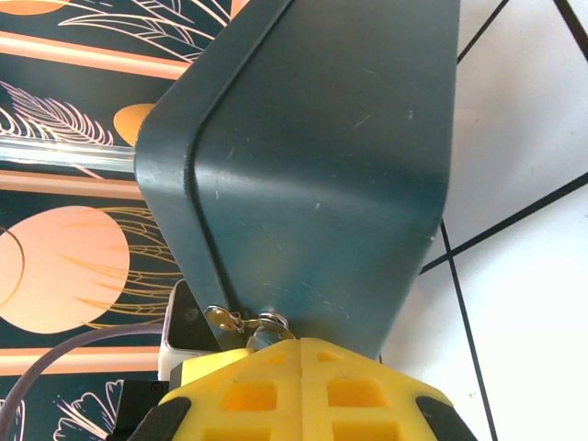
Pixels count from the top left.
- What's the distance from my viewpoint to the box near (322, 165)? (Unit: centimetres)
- 7.4 centimetres.
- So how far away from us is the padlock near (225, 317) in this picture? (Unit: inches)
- 4.5 inches.
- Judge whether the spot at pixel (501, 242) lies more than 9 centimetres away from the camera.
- Yes.
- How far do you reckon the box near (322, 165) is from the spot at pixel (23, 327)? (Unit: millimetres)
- 769 millimetres.
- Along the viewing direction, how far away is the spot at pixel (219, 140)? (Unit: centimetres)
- 7.6 centimetres.
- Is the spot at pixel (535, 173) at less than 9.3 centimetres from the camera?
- No.
